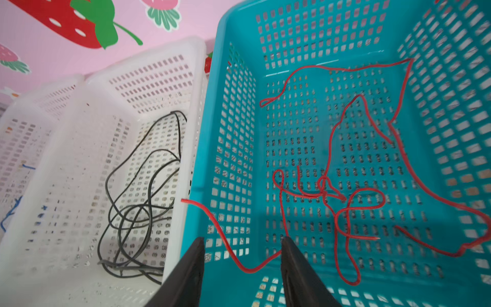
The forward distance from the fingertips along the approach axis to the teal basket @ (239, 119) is 16 cm.
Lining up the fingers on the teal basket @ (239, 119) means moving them 1 cm left and 2 cm up.
